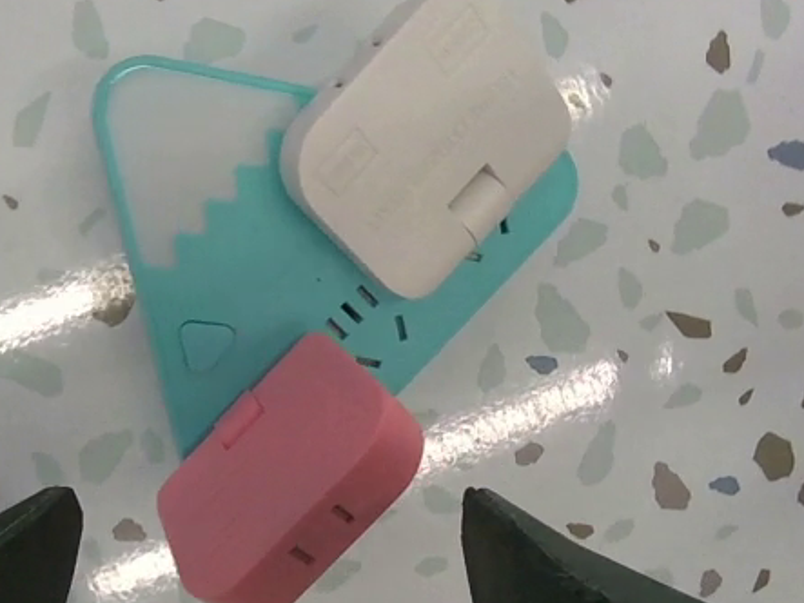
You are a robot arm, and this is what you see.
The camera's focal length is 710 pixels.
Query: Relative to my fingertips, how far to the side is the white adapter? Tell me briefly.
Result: Something like 35 millimetres right.
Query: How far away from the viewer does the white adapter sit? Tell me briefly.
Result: Maybe 168 millimetres.
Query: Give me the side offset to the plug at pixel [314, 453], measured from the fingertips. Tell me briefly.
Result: 10 millimetres right, roughly.
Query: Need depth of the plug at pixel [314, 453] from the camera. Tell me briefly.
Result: Maybe 157 millimetres.
